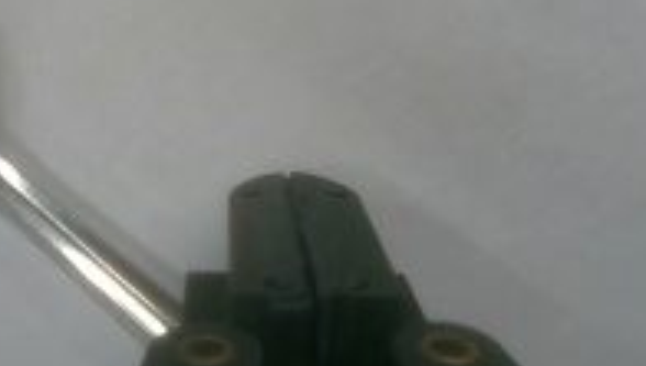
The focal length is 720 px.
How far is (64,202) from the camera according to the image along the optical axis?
0.383ft

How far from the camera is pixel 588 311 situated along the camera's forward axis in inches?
4.51

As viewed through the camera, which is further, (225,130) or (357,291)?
(225,130)

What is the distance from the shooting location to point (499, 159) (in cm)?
12.2

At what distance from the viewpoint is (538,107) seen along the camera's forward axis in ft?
0.41

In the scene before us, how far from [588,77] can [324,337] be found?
0.08 m

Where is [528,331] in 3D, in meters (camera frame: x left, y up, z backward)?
(-0.030, -0.022, -0.113)

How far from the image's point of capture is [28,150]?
0.12m

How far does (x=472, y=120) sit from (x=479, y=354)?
0.06 metres

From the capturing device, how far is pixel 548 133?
124mm

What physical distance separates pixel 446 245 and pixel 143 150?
0.172 feet

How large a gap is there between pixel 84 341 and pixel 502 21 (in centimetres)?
8.9

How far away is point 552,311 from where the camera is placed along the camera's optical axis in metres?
0.11

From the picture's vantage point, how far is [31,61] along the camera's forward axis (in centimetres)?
12.5

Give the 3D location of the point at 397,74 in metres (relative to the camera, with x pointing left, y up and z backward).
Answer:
(-0.012, 0.019, -0.126)

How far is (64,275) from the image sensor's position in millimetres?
113

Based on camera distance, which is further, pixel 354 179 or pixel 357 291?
pixel 354 179

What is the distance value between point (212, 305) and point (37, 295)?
46mm

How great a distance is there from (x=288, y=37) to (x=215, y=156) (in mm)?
26

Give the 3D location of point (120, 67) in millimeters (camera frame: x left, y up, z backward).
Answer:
(37, 21, -125)

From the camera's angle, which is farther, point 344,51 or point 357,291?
point 344,51
